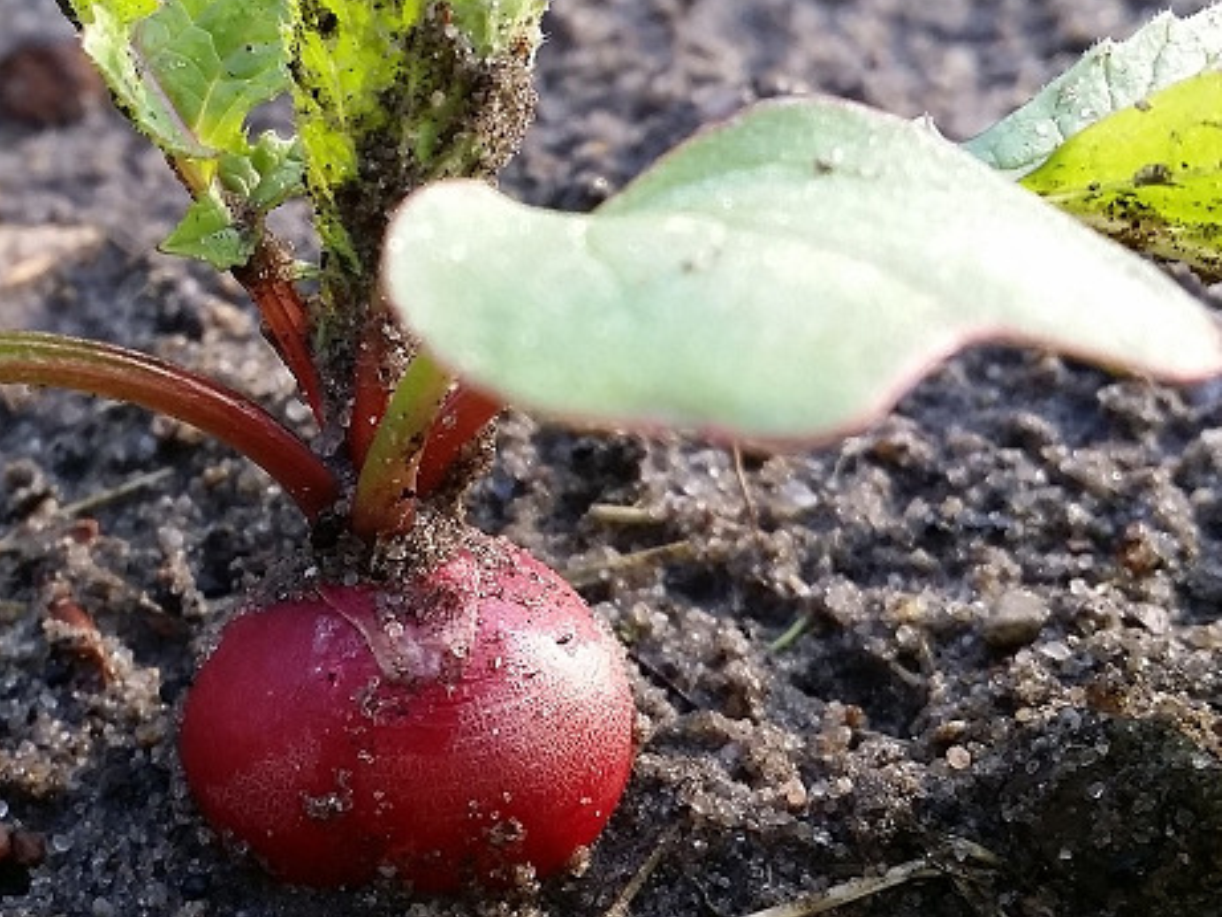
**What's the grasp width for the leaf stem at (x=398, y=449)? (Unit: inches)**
Approx. 0.1 inches.

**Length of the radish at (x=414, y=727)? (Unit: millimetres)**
Approx. 25 millimetres.

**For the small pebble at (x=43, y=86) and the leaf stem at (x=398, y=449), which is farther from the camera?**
The small pebble.

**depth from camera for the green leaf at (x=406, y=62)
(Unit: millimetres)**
Approx. 149 millimetres.

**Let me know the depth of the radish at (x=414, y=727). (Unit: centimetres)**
Approx. 15.2 centimetres.

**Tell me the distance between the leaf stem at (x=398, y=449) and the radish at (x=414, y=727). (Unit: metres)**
Approx. 0.015 metres.

